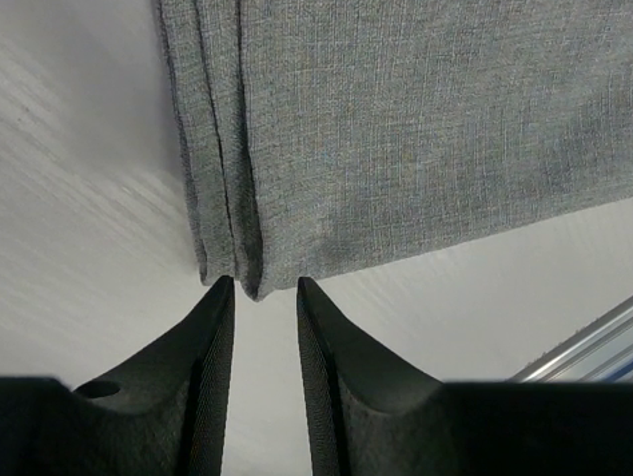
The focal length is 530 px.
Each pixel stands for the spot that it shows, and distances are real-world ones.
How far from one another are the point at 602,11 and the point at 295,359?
0.175 meters

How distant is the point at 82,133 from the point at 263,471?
20.9 cm

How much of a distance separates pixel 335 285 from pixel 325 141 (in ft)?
0.234

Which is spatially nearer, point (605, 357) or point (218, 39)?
point (218, 39)

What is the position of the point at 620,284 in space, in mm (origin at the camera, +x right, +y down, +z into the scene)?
(162, 25, 292)

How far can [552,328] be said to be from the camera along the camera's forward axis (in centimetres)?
29.5

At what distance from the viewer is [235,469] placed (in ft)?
0.889

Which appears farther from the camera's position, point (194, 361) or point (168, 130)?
point (168, 130)

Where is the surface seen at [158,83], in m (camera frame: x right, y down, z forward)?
(-0.045, -0.043, 0.144)

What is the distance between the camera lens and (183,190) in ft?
0.544

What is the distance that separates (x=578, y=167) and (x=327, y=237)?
0.102 m

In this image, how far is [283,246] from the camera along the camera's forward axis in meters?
0.176

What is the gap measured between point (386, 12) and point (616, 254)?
0.636 ft

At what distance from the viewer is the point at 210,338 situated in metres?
0.097

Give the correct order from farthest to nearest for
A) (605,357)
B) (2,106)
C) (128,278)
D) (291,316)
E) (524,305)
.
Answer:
(605,357)
(524,305)
(291,316)
(128,278)
(2,106)

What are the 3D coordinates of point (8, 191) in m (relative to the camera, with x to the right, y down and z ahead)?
(-0.090, -0.013, 0.146)

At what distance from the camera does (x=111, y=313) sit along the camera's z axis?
0.185m

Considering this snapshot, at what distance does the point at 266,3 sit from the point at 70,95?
0.059 metres

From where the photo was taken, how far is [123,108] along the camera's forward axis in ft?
0.473

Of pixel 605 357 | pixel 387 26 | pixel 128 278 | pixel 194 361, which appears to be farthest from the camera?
pixel 605 357

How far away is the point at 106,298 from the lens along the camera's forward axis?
18.0 cm

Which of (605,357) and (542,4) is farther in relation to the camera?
(605,357)

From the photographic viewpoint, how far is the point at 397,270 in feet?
0.732
